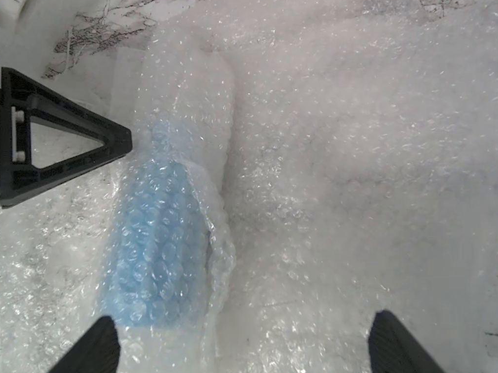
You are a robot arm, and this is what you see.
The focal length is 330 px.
- How far must I push the gripper forward so the fingertips line up with the bubble wrap at (359, 152) (m)?
- 0.168 meters
- What is the forward (approach-axis) distance from the jaw tips to the blue vase at (156, 234) (m)?
- 0.097 meters
- For the blue vase at (156, 234), what's the left/right correction for the gripper (m)?
- 0.048 meters to the left
